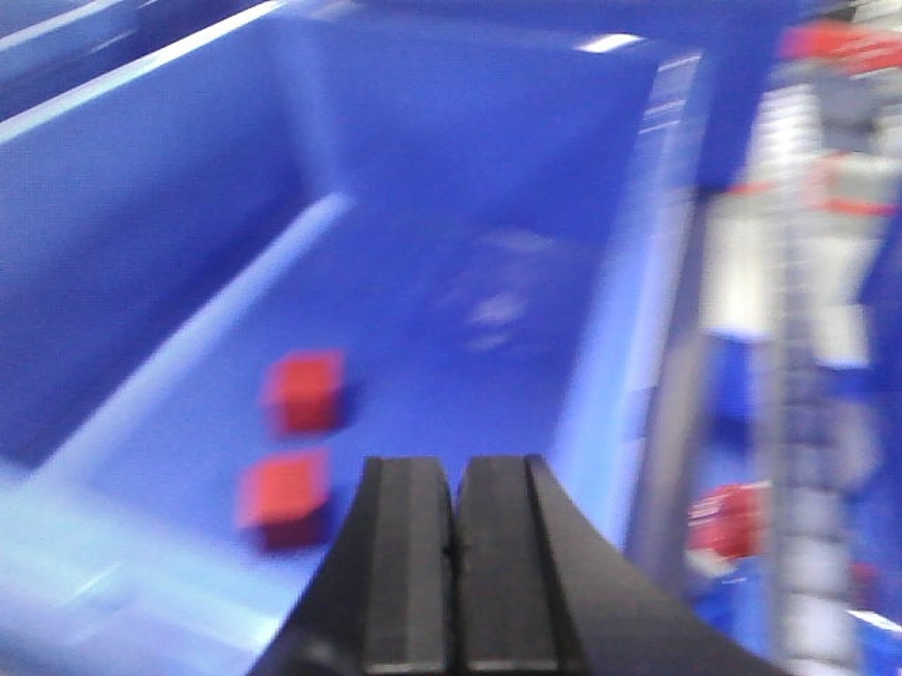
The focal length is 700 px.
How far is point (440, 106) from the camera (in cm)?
57.4
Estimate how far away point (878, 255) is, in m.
0.506
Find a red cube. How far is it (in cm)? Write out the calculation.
Location: (283, 499)
Edge pixels: (283, 454), (283, 548)
Size in pixels = 548 - 454 = 94 px
True size ≈ 4.8 cm
Distance = focal length * true size / size in pixels = 700 * 4.8 / 94 = 35.7 cm
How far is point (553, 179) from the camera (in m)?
0.577
